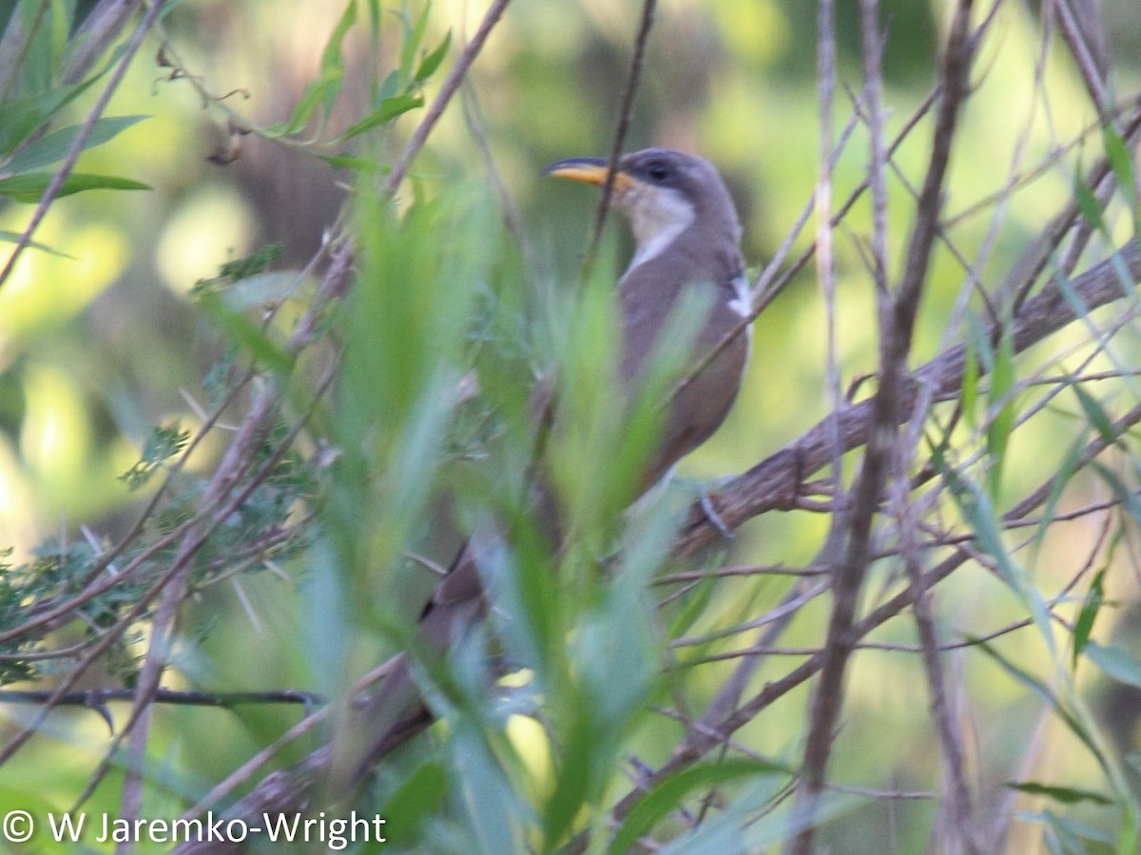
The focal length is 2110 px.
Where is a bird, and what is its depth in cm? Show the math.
Pixel: (647, 303)
Edge pixels: (359, 777), (725, 184)
Apparent size = sqrt((725 - 359)^2 + (777 - 184)^2) = 697 px
Physical size: about 19.5 cm
Depth = focal length * physical size / apparent size = 2110 * 19.5 / 697 = 59.0 cm
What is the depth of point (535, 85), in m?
0.79
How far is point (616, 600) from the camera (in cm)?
33.4
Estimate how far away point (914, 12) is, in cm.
79.6
